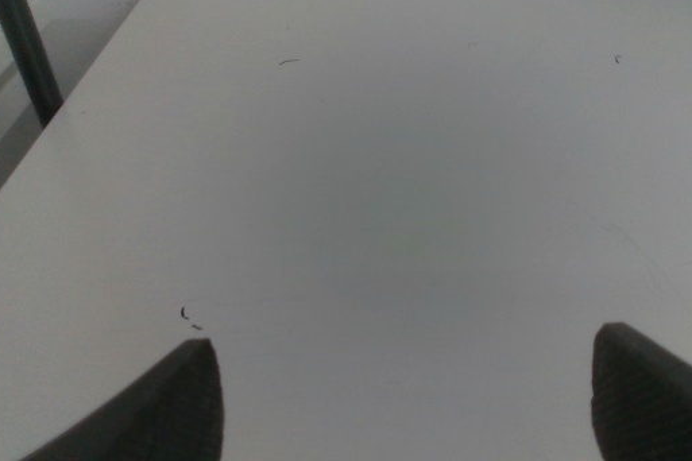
Where do I need to move, side to side and up and down, to be pointing at the dark post seen at (22, 50)?
9.4 inches left and 1.0 inches up should do it.
how much further forward from the fingertips to the dark post seen at (22, 50)
12.0 inches along the approach axis.
